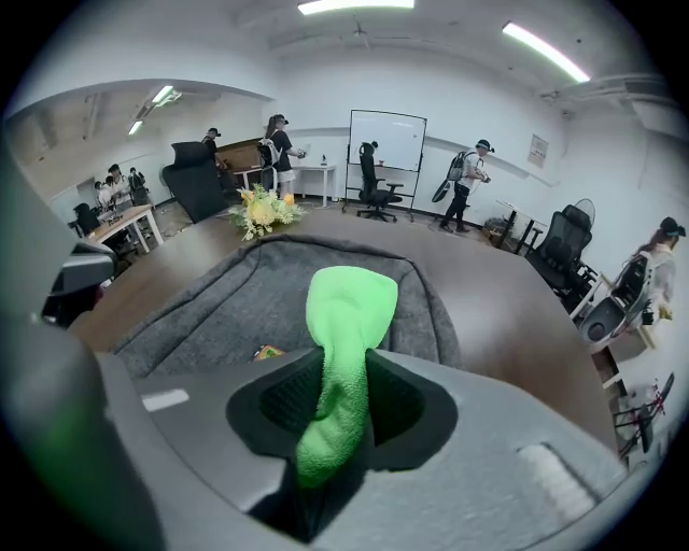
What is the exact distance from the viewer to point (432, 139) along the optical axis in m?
2.103

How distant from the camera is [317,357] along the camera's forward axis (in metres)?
0.087

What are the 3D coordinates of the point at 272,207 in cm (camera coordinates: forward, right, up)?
(41.3, -19.8, 17.0)

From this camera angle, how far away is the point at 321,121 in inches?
92.19

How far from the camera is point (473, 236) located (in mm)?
2383

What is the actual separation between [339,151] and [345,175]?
0.483 m

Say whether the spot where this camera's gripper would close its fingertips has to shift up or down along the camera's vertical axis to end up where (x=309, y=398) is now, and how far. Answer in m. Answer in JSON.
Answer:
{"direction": "down", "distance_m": 0.023}

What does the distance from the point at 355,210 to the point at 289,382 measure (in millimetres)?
2936

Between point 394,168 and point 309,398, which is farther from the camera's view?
point 394,168

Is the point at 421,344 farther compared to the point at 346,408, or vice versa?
the point at 421,344

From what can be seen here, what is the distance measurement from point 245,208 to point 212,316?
392 mm

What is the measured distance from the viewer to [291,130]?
252.7 cm

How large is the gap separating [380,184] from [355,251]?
291.9 cm

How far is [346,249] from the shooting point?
25.1cm

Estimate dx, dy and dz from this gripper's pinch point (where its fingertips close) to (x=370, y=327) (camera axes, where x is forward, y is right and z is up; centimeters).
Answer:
(0.0, 2.5, 1.2)

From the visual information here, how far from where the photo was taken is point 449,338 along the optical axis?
0.129 m

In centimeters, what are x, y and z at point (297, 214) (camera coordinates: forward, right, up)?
(46.7, -14.1, 16.2)

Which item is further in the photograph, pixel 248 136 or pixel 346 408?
pixel 248 136

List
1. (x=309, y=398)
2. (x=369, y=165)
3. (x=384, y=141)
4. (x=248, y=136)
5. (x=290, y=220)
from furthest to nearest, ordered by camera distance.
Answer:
(x=248, y=136), (x=384, y=141), (x=369, y=165), (x=290, y=220), (x=309, y=398)

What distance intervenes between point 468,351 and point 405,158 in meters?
2.900

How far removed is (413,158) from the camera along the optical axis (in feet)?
7.203

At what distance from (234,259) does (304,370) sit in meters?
0.218

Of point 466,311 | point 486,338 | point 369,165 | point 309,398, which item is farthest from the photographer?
point 369,165

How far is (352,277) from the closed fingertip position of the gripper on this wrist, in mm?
50

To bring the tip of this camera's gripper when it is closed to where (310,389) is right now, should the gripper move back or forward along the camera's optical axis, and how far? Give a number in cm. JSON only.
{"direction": "back", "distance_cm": 2.7}

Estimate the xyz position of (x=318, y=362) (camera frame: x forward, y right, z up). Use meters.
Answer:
(0.088, -0.016, -0.056)

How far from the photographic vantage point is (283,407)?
0.209 feet
